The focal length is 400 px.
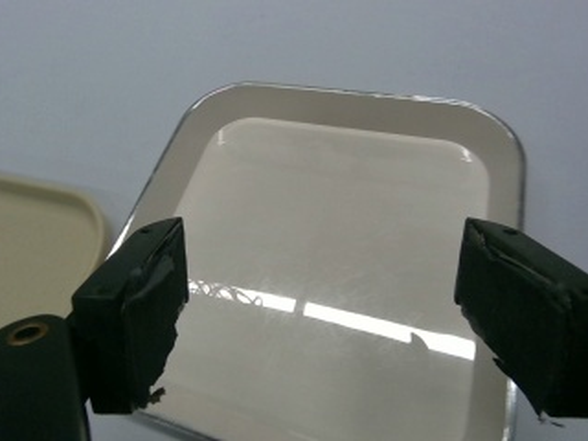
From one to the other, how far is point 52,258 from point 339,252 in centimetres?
13.3

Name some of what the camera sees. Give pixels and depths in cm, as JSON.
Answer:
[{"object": "small metal tray", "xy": [331, 267], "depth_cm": 16.3}]

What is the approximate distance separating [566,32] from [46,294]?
0.28 metres

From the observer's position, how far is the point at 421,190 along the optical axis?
17.4cm

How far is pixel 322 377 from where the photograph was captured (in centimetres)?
14.4

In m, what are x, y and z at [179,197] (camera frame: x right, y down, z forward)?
(-0.055, -0.011, 0.189)

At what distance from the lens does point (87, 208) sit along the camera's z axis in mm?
185

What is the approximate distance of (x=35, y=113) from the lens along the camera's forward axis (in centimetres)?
24.2

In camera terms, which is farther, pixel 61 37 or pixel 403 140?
pixel 61 37

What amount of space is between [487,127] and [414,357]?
10.0 centimetres

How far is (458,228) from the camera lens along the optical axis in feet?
0.54

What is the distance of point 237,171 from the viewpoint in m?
0.19

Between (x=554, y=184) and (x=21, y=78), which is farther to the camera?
(x=21, y=78)

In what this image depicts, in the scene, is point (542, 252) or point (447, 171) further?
point (447, 171)

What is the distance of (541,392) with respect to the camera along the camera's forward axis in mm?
70

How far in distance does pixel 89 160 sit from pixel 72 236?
0.05 metres

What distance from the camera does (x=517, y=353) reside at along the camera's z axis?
76 mm

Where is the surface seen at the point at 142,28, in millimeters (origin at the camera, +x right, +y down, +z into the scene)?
(-102, -129, 265)
